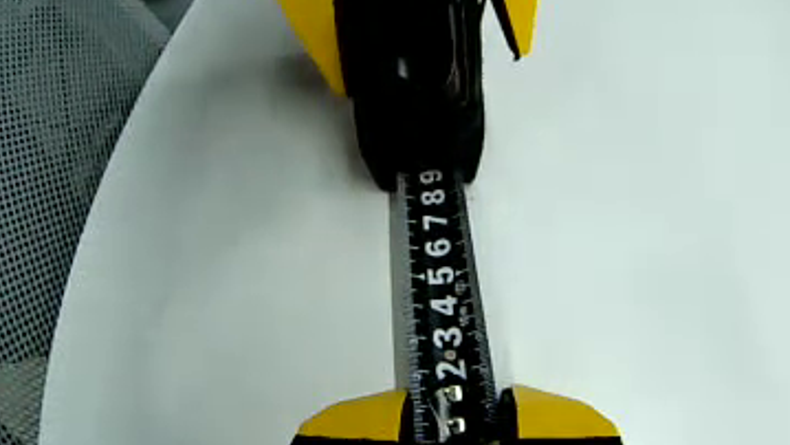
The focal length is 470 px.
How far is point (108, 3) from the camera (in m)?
0.23
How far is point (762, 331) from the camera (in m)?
0.13
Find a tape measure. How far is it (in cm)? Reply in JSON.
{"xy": [445, 375], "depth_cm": 12.0}
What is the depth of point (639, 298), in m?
0.15
